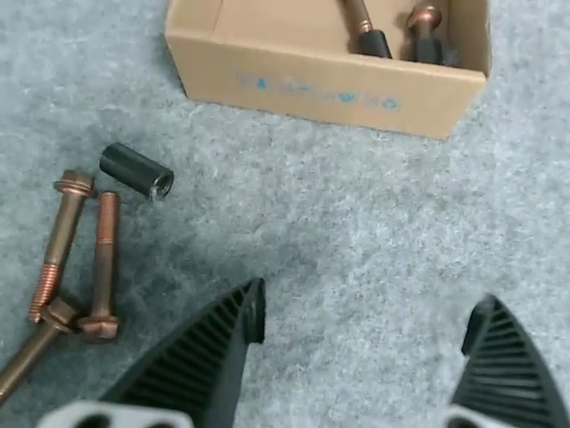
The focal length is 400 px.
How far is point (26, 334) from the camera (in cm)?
18.9
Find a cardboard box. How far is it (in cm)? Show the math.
Position in the image: (329, 85)
Edge pixels: (177, 69), (490, 69)
Size in the image = 490 - 177 = 313 px
True size: about 15.5 cm
Distance = focal length * true size / size in the image = 400 * 15.5 / 313 = 19.8 cm
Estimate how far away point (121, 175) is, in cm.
20.7
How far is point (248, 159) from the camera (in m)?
0.223
